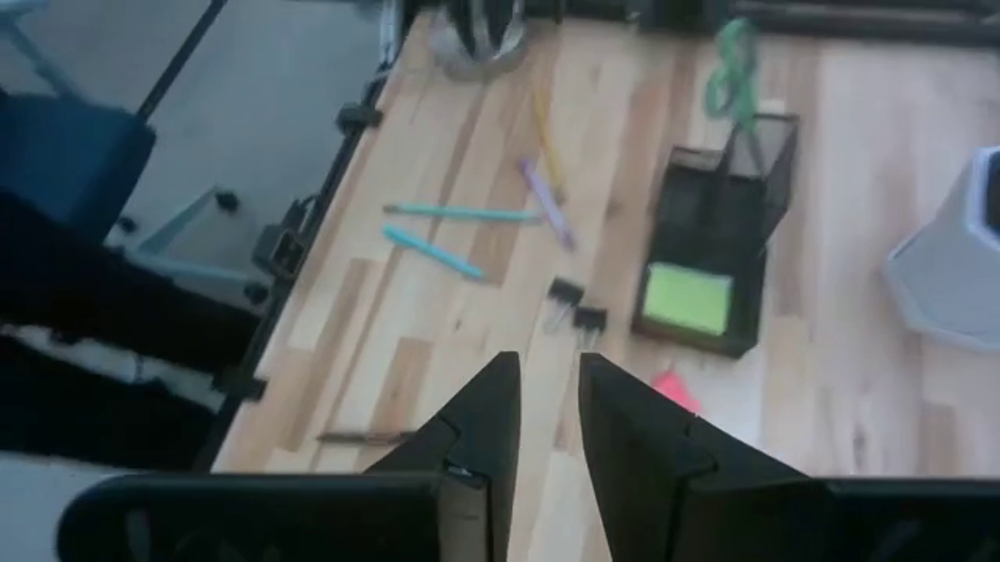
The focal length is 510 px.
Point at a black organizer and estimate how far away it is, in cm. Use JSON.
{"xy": [721, 203], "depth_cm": 52.4}
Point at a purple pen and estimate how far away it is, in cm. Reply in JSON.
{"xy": [539, 186], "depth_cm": 58.0}
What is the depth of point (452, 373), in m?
0.51
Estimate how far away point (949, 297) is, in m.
0.41
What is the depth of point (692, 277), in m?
0.51
